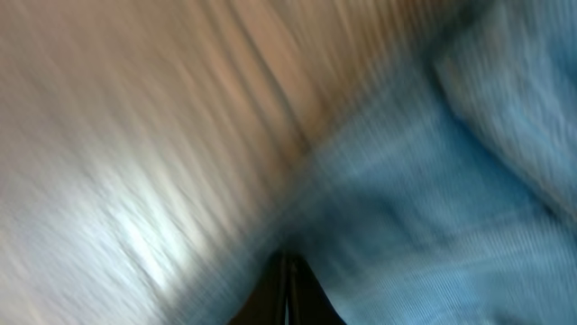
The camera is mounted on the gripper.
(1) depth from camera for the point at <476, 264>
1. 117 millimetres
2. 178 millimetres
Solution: 1
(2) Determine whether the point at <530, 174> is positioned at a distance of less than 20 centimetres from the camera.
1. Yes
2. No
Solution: 1
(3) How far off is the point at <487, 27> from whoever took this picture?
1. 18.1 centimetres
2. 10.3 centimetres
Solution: 2
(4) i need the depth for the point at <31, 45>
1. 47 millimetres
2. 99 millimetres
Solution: 2
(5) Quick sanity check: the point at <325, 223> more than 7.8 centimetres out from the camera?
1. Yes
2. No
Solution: 1
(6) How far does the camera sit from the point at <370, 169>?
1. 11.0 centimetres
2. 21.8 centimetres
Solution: 1
